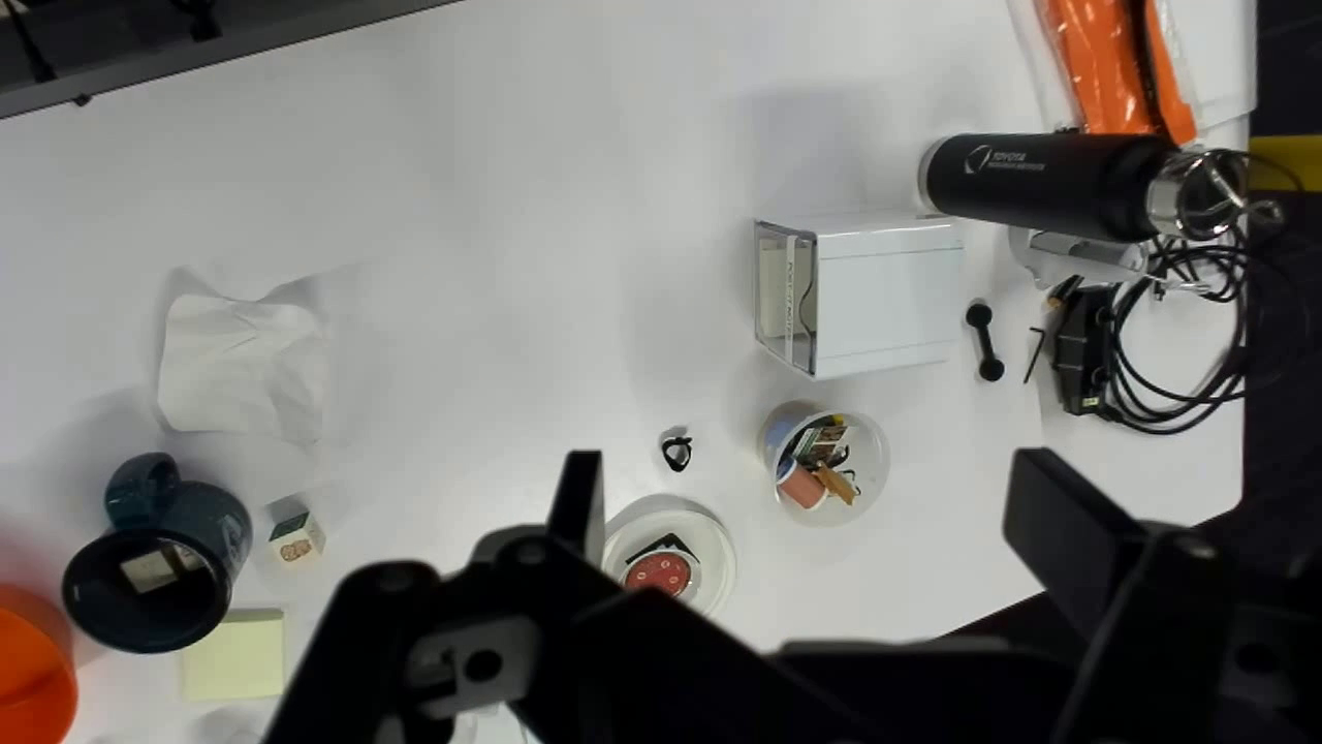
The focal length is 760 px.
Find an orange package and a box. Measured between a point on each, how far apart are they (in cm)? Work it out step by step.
Orange package: pixel (1103, 86), depth ≈ 70.5 cm
Box: pixel (860, 303), depth ≈ 56.6 cm
Offset across the image ≈ 33.9 cm
Depth offset = 70.5 − 56.6 = 13.9 cm
Distance = √(offset across the image² + depth offset²) = √(33.9² + 13.9²) = 36.6 cm
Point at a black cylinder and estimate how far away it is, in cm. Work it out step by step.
Pixel: (1048, 182)
Edge pixels: (1046, 229), (1049, 134)
Apparent size = √((1049 − 1046)² + (229 − 134)²) = 95 px
Real size ≈ 6.9 cm
Distance = focal length × real size / apparent size = 760 × 6.9 / 95 = 55.2 cm
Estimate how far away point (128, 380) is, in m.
0.591
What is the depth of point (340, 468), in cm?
65.0
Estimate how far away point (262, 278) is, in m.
0.594
